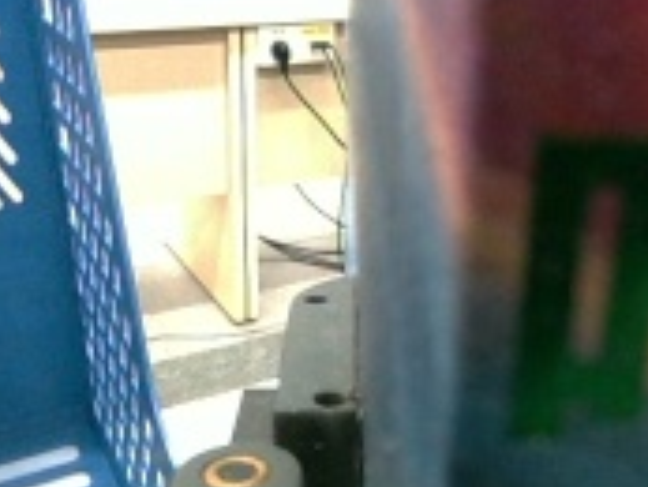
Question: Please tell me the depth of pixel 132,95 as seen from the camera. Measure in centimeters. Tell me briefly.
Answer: Measured from the camera, pixel 132,95 is 159.6 centimeters away.

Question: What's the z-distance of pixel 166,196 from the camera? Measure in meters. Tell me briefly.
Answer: Seen from the camera, pixel 166,196 lies at a depth of 1.726 meters.

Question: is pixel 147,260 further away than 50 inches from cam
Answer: Yep.

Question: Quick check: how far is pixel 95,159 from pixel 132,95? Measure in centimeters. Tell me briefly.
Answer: The distance separating pixel 95,159 and pixel 132,95 is roughly 134.1 centimeters.

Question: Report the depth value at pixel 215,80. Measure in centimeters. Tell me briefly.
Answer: Seen from the camera, pixel 215,80 lies at a depth of 165.1 centimeters.

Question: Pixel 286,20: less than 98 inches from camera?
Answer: Yep.

